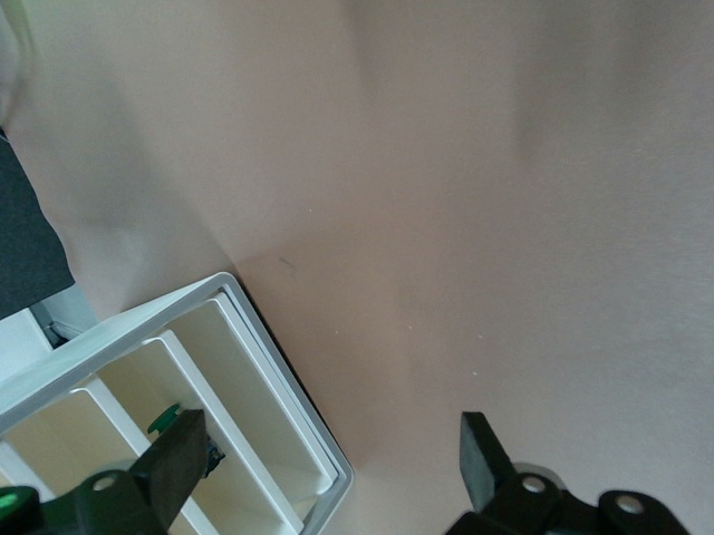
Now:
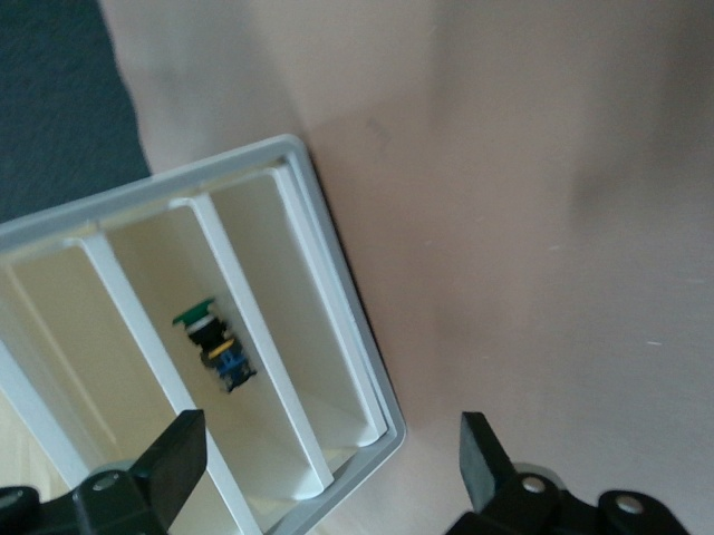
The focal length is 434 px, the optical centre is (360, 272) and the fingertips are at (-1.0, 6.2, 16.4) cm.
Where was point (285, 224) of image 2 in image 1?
[229, 334]
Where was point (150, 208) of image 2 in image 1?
[128, 350]
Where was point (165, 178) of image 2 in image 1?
[137, 326]
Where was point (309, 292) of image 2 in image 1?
[257, 381]
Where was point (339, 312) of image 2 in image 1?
[284, 393]
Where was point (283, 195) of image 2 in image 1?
[225, 314]
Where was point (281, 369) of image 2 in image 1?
[247, 445]
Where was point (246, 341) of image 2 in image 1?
[213, 431]
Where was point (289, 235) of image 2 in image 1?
[234, 342]
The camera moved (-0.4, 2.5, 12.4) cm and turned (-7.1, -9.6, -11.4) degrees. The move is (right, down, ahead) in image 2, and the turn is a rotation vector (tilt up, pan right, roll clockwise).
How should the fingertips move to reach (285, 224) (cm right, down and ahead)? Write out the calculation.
Same point in image 1: (229, 334)
Lens distortion: small
With the camera's turn undone = (229, 334) rotated by (7.1, 9.6, 11.4) degrees = (302, 260)
Shift in y = 260 - 224 = 36 px
Pixels from centre = 260 - 272 = -12 px
Depth = (focal length * move down - pixels from centre * move ahead) / shift = (434 * 2.5 - (-12) * 12.4) / 36 = (1085 - (-148.8)) / 36 = 1233.8 / 36 = 34.3 cm
Right of the camera = (x - centre x) * depth / focal length = (285 - 360) * 34.3 / 434 = -5.9 cm
Down from the camera = (y - centre y) * depth / focal length = (224 - 272) * 34.3 / 434 = -3.8 cm
Offset = (right, down, depth) - fingertips = (-5.9, -3.8, 34.3) - (-1.0, 6.2, 16.4) = (-4.9, -10.0, 17.9) cm
Would the fingertips close on that exact spot? no
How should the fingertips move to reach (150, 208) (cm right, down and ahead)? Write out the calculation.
Same point in image 1: (128, 350)
Lens distortion: small
With the camera's turn undone = (128, 350) rotated by (7.1, 9.6, 11.4) degrees = (211, 256)
Shift in x = 211 - 150 = 61 px
Pixels from centre = 211 - 360 = -149 px
Depth = (focal length * move right - pixels from centre * move ahead) / shift = (434 * (-0.4) - (-149) * 12.4) / 61 = (-173.6 - (-1847.6)) / 61 = 1674 / 61 = 27.4 cm
Right of the camera ~ -13.5 cm
Down from the camera ~ -4.0 cm
Offset = (right, down, depth) - fingertips = (-13.5, -4.0, 27.4) - (-1.0, 6.2, 16.4) = (-12.5, -10.2, 11.0) cm
Would the fingertips close on that exact spot? no
